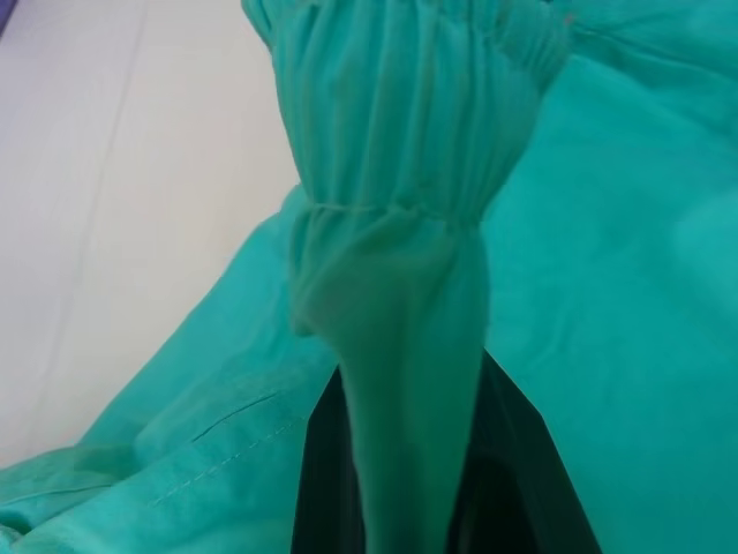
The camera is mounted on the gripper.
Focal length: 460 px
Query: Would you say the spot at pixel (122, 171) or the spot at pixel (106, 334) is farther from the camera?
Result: spot at pixel (122, 171)
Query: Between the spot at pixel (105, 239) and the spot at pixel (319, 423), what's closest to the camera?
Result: spot at pixel (319, 423)
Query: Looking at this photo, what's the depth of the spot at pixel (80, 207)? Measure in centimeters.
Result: 27.7
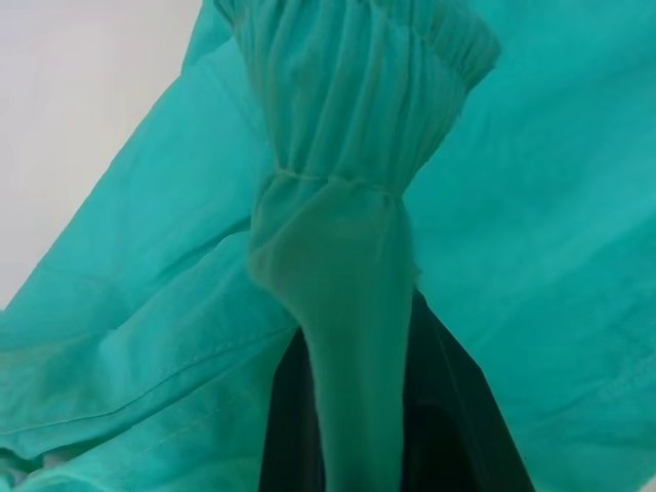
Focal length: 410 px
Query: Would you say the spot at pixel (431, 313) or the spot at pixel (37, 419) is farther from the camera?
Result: spot at pixel (37, 419)
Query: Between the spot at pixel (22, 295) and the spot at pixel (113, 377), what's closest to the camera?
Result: spot at pixel (113, 377)
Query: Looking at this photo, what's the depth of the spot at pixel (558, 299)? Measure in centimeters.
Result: 11.5
